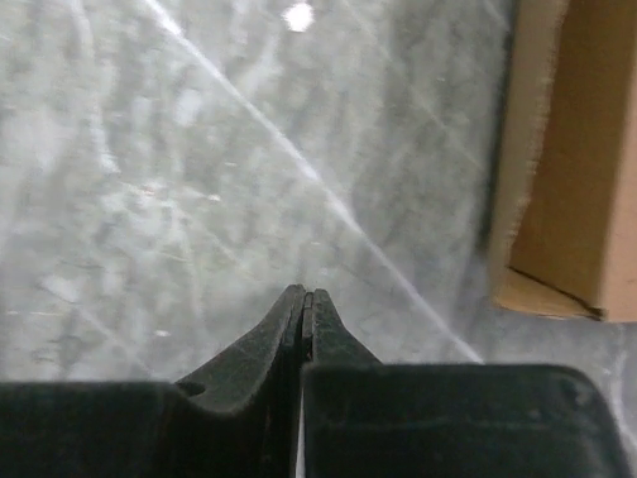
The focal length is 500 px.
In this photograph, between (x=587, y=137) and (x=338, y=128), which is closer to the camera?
(x=587, y=137)

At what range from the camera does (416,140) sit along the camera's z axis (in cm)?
15.1

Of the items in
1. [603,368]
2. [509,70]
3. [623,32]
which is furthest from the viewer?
[603,368]

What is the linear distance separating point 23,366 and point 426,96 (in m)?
0.141

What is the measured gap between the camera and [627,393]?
189 millimetres

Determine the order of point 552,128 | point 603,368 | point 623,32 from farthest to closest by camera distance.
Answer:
1. point 603,368
2. point 552,128
3. point 623,32

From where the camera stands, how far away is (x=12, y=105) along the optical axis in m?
0.128

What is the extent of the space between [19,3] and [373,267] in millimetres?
119

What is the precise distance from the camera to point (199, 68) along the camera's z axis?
0.442ft

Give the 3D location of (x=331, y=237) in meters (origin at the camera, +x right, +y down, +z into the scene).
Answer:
(0.004, -0.001, 0.152)

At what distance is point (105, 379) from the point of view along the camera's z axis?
0.147 meters

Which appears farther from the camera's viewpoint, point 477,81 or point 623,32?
point 477,81

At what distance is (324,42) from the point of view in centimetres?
14.0

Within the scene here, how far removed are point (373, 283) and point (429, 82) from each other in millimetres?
64

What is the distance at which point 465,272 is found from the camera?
0.536ft

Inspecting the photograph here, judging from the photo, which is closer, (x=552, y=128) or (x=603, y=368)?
(x=552, y=128)

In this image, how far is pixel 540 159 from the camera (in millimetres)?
134

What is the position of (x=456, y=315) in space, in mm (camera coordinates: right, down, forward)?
(46, 26, 166)

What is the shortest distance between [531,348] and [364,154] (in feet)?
0.305

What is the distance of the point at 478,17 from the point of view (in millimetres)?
147

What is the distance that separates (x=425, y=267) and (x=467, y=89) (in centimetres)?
5.7

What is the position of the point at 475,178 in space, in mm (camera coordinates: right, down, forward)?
(50, -19, 158)

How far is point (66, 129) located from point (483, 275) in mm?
133
